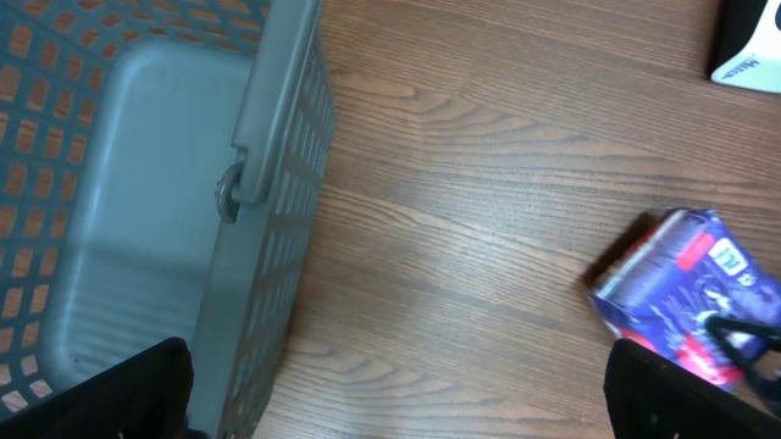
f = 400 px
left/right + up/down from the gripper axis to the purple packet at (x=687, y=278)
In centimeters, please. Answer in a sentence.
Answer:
The gripper should go 25.0 centimetres right and 11.8 centimetres down.
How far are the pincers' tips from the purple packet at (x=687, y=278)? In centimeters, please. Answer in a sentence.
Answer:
Distance is 34.5 centimetres.
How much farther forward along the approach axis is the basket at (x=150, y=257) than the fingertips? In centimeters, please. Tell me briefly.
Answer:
Around 28.2 centimetres forward.
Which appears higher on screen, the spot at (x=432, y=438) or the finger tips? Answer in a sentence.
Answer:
In the frame, the finger tips appear higher than the spot at (x=432, y=438).
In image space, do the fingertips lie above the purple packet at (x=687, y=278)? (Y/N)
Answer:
N.
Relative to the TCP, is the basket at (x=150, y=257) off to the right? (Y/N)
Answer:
N.
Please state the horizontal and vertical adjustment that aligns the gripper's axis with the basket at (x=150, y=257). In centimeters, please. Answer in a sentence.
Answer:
To center the basket at (x=150, y=257) on the tool axis, the gripper moves 25.3 centimetres left and 14.4 centimetres down.
